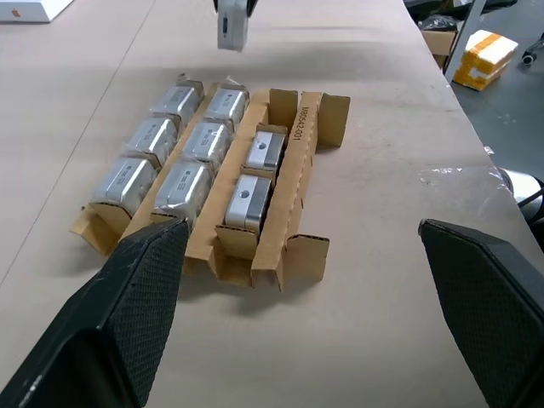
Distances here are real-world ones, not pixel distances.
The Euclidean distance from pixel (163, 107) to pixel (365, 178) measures 181mm.
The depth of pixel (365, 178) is 279mm.
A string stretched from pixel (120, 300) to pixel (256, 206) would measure 153mm.
